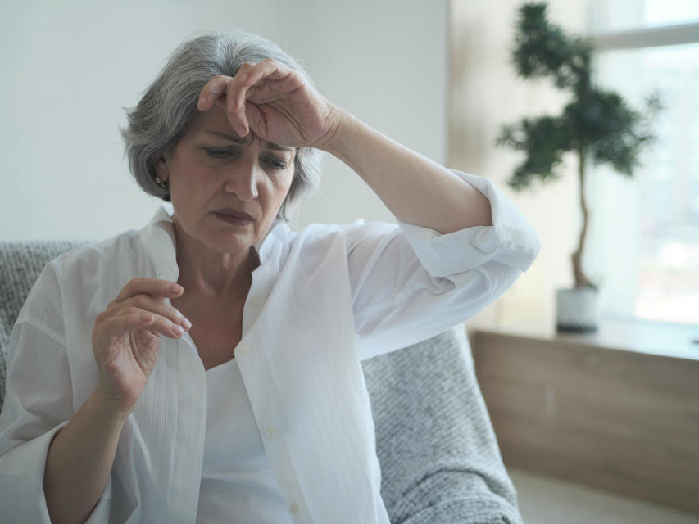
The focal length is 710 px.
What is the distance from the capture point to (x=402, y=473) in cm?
148

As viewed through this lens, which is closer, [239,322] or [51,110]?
[239,322]

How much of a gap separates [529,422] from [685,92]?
1.59 m

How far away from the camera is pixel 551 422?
9.63 feet

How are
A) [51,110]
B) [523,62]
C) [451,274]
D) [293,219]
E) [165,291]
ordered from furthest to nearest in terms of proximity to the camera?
[523,62], [51,110], [293,219], [451,274], [165,291]

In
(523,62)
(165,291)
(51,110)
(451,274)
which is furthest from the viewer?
(523,62)

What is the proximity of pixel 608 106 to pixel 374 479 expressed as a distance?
6.69ft

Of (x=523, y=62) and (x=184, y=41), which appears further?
(x=523, y=62)

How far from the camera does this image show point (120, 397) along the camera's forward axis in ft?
3.37

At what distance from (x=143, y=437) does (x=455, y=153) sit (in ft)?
7.01

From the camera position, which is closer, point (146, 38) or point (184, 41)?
point (184, 41)

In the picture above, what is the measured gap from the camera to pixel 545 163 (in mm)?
2820

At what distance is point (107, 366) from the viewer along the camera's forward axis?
3.28 ft

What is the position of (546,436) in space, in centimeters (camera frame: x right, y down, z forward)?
(81, 72, 296)

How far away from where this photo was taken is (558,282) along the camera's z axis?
11.3 feet

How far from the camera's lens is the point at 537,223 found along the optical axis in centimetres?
331

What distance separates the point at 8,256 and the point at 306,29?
2.24 metres

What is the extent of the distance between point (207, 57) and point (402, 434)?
33.6 inches

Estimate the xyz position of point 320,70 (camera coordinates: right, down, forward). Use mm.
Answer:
(-138, -917, 3425)

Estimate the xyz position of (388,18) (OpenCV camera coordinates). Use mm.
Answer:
(172, -1086, 3185)

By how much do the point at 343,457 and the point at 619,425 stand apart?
6.12ft

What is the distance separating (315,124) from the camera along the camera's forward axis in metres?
1.13

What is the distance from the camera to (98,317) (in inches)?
39.6
